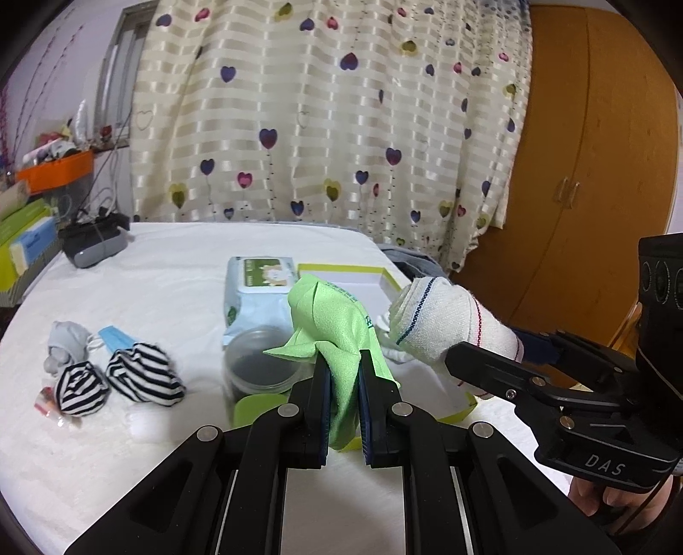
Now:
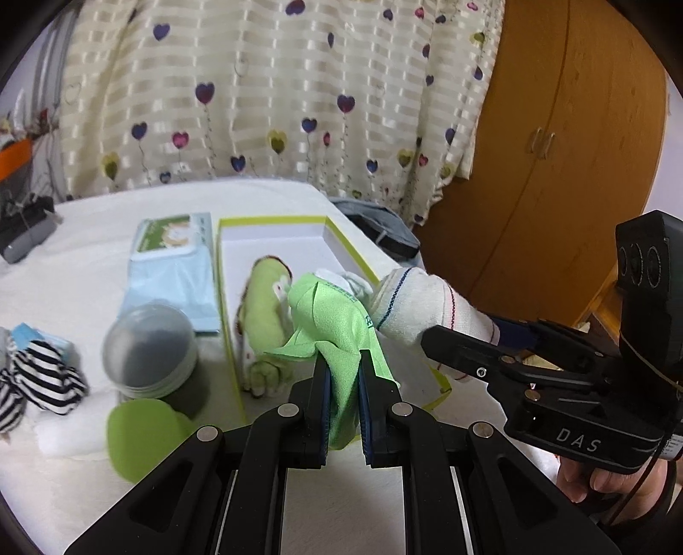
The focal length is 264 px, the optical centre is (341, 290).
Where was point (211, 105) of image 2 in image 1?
[274, 151]
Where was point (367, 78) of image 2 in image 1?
[413, 133]
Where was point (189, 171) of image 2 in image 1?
[250, 209]
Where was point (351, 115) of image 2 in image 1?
[398, 168]
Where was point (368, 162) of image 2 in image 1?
[412, 213]
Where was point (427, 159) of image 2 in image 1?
[465, 210]
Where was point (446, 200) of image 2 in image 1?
[481, 248]
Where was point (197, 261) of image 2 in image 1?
hidden
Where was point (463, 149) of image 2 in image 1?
[498, 200]
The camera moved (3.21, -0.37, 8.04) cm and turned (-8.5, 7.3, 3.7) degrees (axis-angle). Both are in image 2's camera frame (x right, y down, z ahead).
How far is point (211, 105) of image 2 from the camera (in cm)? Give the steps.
In image 1: (274, 151)
Lens distortion: too large to triangulate
Depth by eye ~ 49.4 cm
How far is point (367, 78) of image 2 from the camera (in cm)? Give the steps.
In image 1: (413, 133)
Lens distortion: too large to triangulate
Depth by eye ~ 61.4 cm
